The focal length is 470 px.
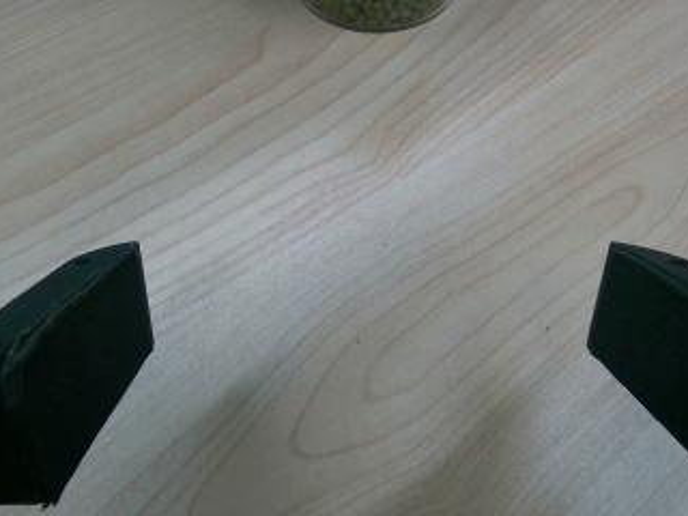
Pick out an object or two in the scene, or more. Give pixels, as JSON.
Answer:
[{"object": "green-bean jar", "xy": [375, 9]}]

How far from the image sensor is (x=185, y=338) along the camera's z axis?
128mm

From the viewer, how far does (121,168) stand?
6.11 inches

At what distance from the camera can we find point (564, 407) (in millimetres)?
120

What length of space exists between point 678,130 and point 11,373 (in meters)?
0.20

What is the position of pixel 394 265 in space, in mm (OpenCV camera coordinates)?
(15, 2, 138)

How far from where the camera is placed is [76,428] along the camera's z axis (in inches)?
2.62

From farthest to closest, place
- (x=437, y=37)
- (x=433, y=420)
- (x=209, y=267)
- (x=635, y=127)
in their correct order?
(x=437, y=37) > (x=635, y=127) > (x=209, y=267) > (x=433, y=420)

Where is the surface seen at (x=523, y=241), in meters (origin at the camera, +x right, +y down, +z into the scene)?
(0.054, -0.005, 0.142)

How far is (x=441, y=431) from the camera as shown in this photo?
0.12m

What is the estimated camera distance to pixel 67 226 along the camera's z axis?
144 millimetres

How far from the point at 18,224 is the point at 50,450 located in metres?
0.11

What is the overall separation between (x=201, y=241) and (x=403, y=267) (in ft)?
0.20

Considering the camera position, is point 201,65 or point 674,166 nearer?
point 674,166

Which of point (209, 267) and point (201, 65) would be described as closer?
point (209, 267)

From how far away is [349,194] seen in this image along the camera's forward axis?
0.15 m

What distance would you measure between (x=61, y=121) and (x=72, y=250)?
0.06 m

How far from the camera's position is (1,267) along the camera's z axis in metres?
0.14
